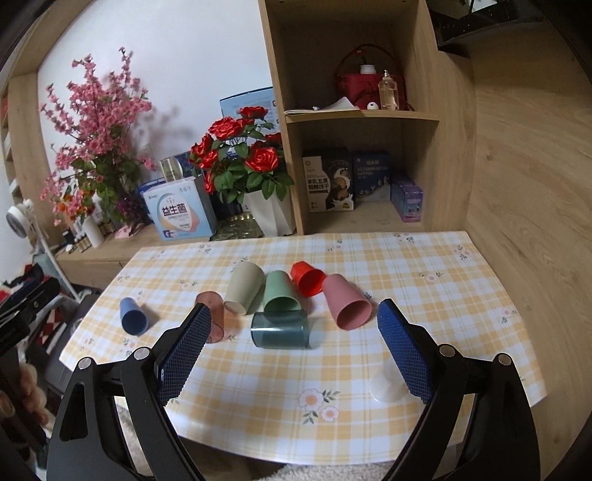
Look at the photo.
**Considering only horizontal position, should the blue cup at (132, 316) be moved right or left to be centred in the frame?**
right

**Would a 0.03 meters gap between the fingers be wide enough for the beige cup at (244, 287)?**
nope

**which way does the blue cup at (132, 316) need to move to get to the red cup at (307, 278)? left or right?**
right

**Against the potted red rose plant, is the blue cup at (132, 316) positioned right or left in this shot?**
left

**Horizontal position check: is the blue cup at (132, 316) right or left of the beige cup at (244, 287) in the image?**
left

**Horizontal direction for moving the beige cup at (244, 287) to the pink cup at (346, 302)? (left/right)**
right

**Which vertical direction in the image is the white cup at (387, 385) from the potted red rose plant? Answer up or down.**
down

